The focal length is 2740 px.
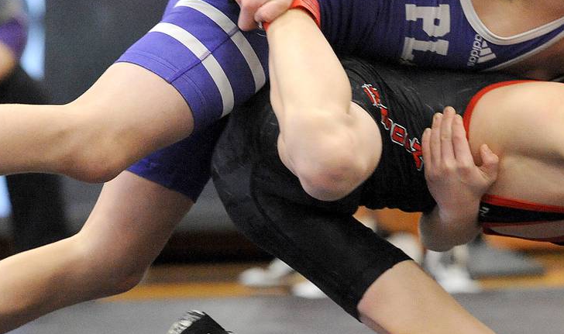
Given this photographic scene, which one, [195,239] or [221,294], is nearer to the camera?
[221,294]

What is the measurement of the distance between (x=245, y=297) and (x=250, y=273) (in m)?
0.94

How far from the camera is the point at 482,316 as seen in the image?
7.69 metres

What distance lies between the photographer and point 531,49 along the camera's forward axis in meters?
4.73

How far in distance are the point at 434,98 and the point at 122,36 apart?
578 centimetres

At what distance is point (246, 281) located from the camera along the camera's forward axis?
9.51 m

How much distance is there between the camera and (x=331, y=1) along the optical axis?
4.66 meters

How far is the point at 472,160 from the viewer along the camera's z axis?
4.48 metres

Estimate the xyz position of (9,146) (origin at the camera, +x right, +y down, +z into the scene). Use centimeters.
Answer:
(-41, -3, 410)

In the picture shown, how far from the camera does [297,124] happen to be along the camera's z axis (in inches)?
162

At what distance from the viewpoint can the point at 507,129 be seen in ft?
14.8

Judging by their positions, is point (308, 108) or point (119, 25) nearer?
point (308, 108)

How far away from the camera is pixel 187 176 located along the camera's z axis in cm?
488

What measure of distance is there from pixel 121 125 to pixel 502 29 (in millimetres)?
787

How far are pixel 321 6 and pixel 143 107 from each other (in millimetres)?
496

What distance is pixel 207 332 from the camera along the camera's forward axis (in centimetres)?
408

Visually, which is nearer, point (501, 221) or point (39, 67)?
point (501, 221)

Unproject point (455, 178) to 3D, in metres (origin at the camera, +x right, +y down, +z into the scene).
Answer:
(0.29, 0.02, 4.51)

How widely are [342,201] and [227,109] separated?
0.25 m

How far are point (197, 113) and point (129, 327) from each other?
342cm

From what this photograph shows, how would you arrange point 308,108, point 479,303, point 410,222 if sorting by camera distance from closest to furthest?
point 308,108 < point 479,303 < point 410,222

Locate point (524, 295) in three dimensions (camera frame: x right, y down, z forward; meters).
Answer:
(0.76, 0.40, 8.52)

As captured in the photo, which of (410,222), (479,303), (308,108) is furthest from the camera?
(410,222)
